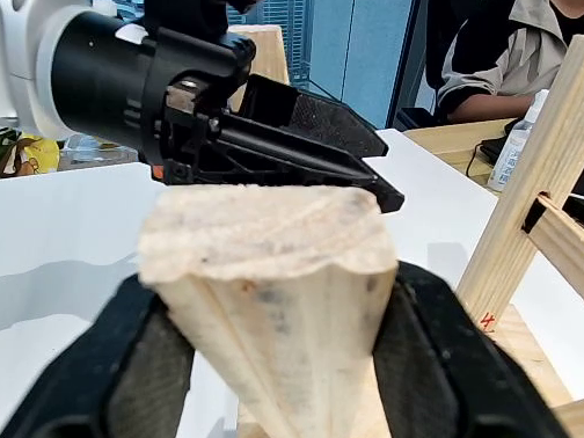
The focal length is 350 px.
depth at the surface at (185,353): 80 millimeters
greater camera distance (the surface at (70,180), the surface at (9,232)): the surface at (70,180)
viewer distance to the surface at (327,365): 90 millimeters
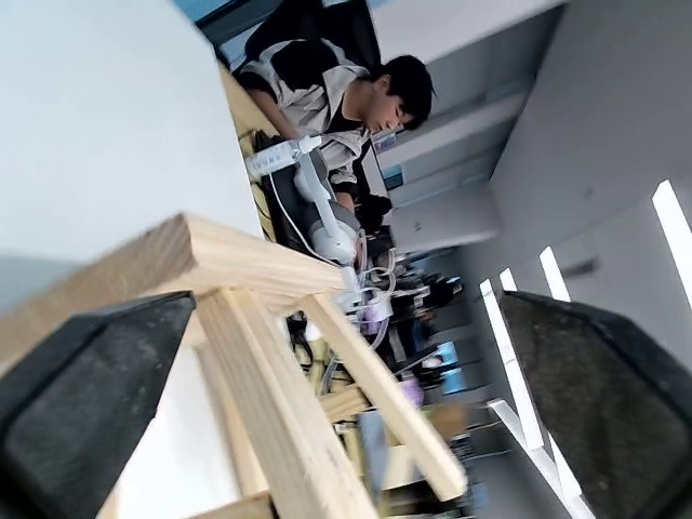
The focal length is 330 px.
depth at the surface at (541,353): 77 millimeters
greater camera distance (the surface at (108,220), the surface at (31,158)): the surface at (108,220)
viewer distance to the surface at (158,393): 79 millimeters
